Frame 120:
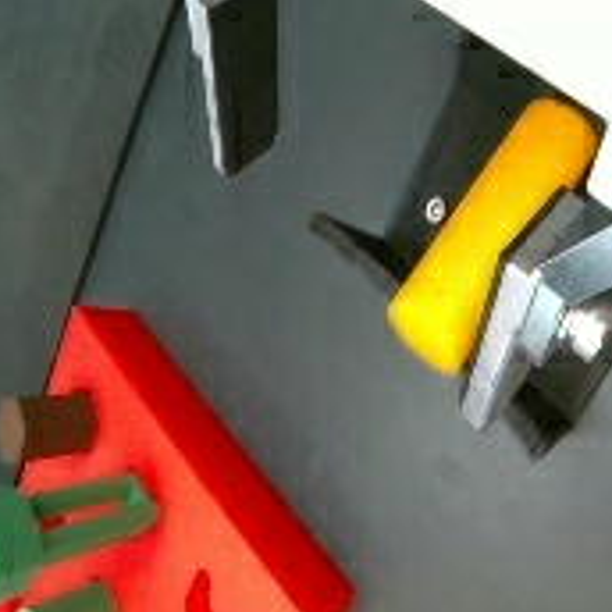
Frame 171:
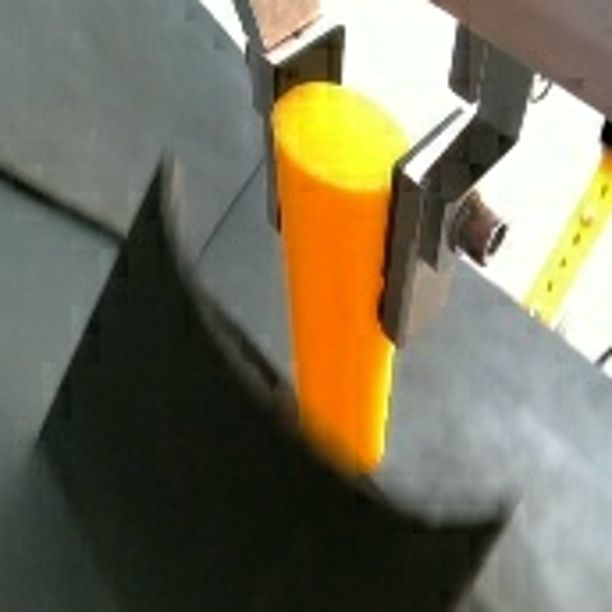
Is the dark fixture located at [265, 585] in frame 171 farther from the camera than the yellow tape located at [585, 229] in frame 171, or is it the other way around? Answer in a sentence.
I'd go with the yellow tape.
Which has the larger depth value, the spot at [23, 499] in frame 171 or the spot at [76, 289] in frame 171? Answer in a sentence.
It would be the spot at [76, 289] in frame 171.
